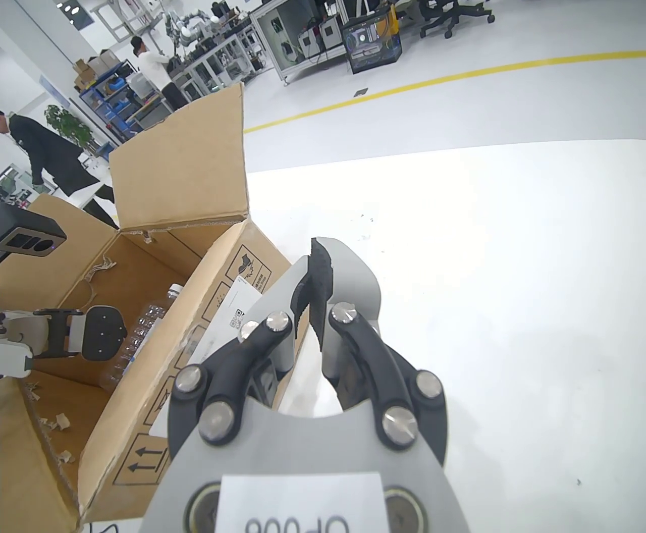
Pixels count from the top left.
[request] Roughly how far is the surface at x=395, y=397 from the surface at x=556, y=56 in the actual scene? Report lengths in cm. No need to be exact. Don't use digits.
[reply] two hundred thirty-eight centimetres
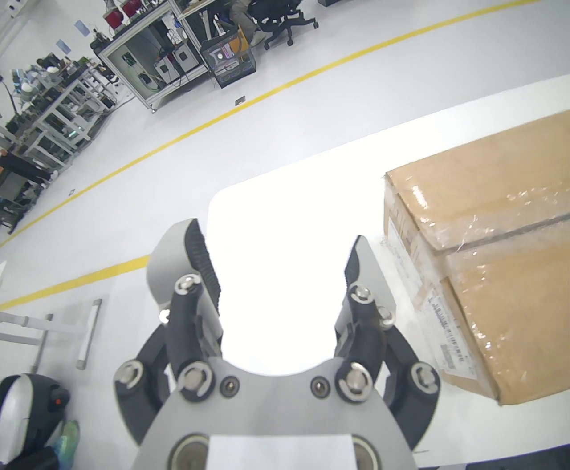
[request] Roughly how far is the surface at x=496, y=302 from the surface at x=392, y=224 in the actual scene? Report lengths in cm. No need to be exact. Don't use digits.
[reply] sixteen centimetres
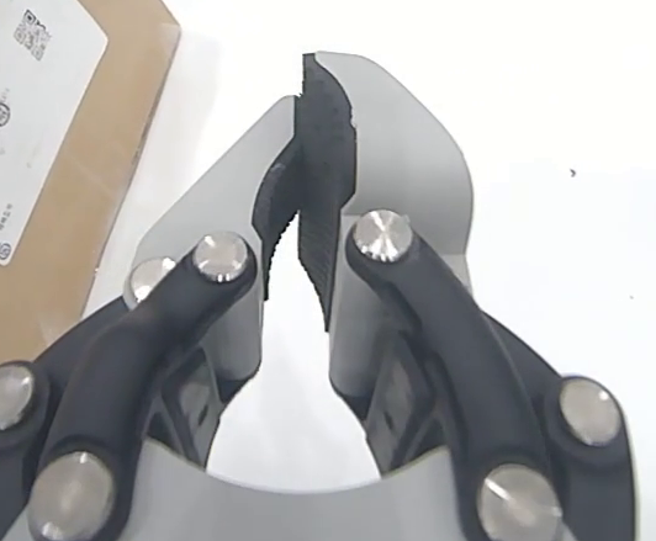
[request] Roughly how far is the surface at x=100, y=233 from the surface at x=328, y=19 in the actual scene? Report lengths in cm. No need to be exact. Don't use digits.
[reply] nineteen centimetres
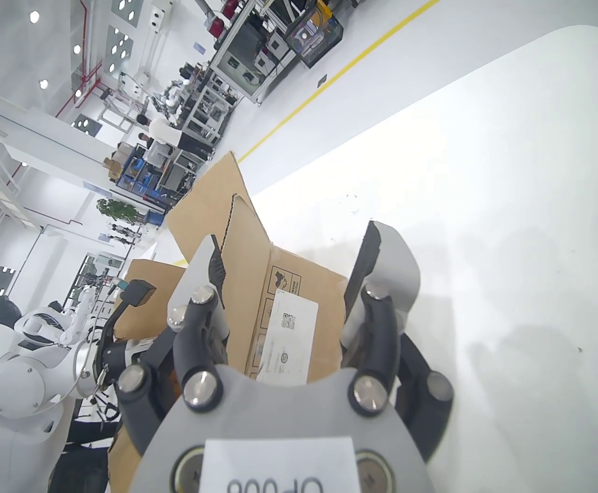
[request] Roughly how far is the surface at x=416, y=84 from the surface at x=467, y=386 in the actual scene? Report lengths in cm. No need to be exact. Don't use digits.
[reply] one hundred fifty-five centimetres
